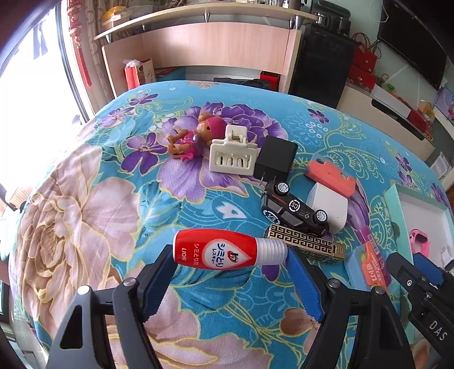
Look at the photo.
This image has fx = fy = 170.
- If the two objects were slid sideways until they lined up along the camera's line of sight, which would be blocked from view, the doll or the red stain-remover bottle seen at (204,249)?
- the doll
- If someone said the doll is farther from the camera than the red stain-remover bottle seen at (204,249), would they be wrong or right?
- right
